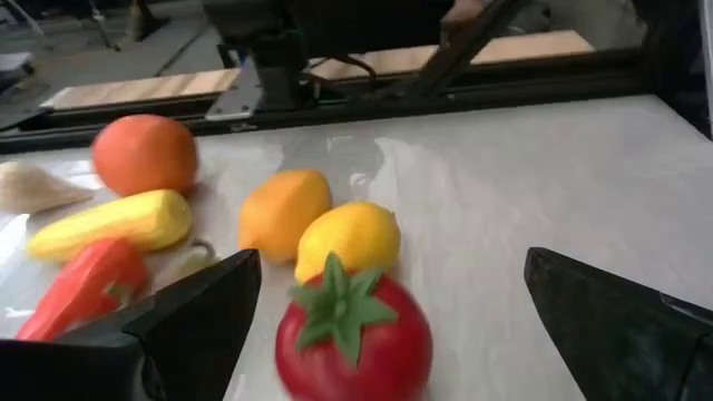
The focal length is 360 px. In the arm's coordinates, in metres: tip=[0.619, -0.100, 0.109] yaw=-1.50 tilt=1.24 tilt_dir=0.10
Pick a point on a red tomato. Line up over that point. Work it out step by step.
Red tomato: pixel (354, 335)
Spot straight below the gripper: (399, 334)
Gap right in the picture: about -0.016 m
Gap up in the picture: about -0.001 m
Picture right, in the arm's axes = (cos(yaw), sin(yaw)) = (cos(-1.50), sin(-1.50)) = (0.071, -0.997)
Picture up, in the arm's axes = (-sin(yaw), cos(yaw)) = (0.997, 0.071)
Move = gap right * picture right + gap up * picture up = -0.016 * (0.071, -0.997) + (-0.001) * (0.997, 0.071) = (-0.002, 0.016) m
Target = tip + move = (0.619, -0.100) + (-0.002, 0.016) = (0.617, -0.084) m
Distance to move = sqrt((-0.002)^2 + 0.016^2) = 0.016 m
Lined up before the move (within 0.02 m)? 0.016 < 0.02, so yes
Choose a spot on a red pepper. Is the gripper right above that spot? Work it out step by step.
Red pepper: pixel (84, 283)
Spot straight below the gripper: (399, 334)
Gap right in the picture: about -0.175 m
Gap up in the picture: about 0.058 m
Picture right, in the arm's axes = (cos(yaw), sin(yaw)) = (cos(-1.50), sin(-1.50)) = (0.071, -0.997)
Picture up, in the arm's axes = (-sin(yaw), cos(yaw)) = (0.997, 0.071)
Move = gap right * picture right + gap up * picture up = -0.175 * (0.071, -0.997) + 0.058 * (0.997, 0.071) = (0.045, 0.179) m
Target = tip + move = (0.619, -0.100) + (0.045, 0.179) = (0.664, 0.079) m
Distance to move = sqrt(0.045^2 + 0.179^2) = 0.185 m
Lined up (within 0.02 m)? 0.185 >= 0.02, so no
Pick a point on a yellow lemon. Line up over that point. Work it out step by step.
Yellow lemon: pixel (348, 236)
Spot straight below the gripper: (399, 334)
Gap right in the picture: about -0.023 m
Gap up in the picture: about 0.064 m
Picture right, in the arm's axes = (cos(yaw), sin(yaw)) = (cos(-1.50), sin(-1.50)) = (0.071, -0.997)
Picture up, in the arm's axes = (-sin(yaw), cos(yaw)) = (0.997, 0.071)
Move = gap right * picture right + gap up * picture up = -0.023 * (0.071, -0.997) + 0.064 * (0.997, 0.071) = (0.062, 0.027) m
Target = tip + move = (0.619, -0.100) + (0.062, 0.027) = (0.681, -0.073) m
Distance to move = sqrt(0.062^2 + 0.027^2) = 0.068 m
Lined up before the move (within 0.02 m)? 0.068 >= 0.02, so no
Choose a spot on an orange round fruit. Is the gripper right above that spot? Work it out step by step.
Orange round fruit: pixel (146, 154)
Spot straight below the gripper: (399, 334)
Gap right in the picture: about -0.174 m
Gap up in the picture: about 0.158 m
Picture right, in the arm's axes = (cos(yaw), sin(yaw)) = (cos(-1.50), sin(-1.50)) = (0.071, -0.997)
Picture up, in the arm's axes = (-sin(yaw), cos(yaw)) = (0.997, 0.071)
Move = gap right * picture right + gap up * picture up = -0.174 * (0.071, -0.997) + 0.158 * (0.997, 0.071) = (0.145, 0.185) m
Target = tip + move = (0.619, -0.100) + (0.145, 0.185) = (0.764, 0.085) m
Distance to move = sqrt(0.145^2 + 0.185^2) = 0.235 m
Lined up (within 0.02 m)? 0.235 >= 0.02, so no
